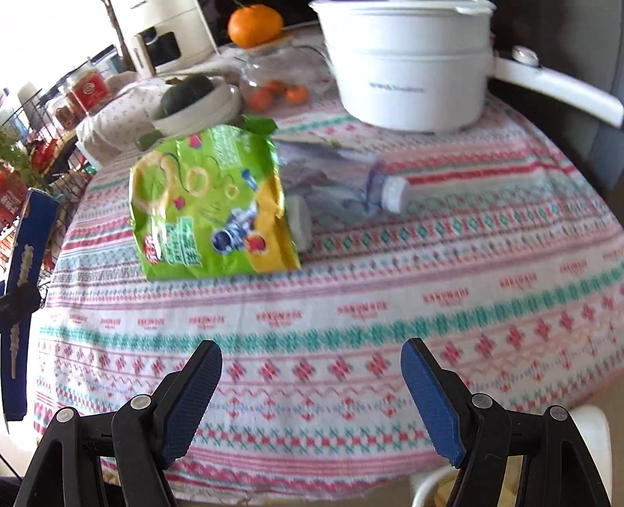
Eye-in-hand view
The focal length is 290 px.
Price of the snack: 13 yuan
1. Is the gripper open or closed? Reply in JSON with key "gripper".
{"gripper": "open"}
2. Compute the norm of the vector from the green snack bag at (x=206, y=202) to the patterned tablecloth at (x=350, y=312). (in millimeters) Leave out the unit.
158
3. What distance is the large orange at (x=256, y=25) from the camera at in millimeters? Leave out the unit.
307
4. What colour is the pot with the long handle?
white
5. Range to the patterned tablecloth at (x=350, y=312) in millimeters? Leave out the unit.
234
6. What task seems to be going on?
picking up items from a table
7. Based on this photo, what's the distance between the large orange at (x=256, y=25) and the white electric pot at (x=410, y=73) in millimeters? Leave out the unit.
235
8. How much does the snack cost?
13 yuan
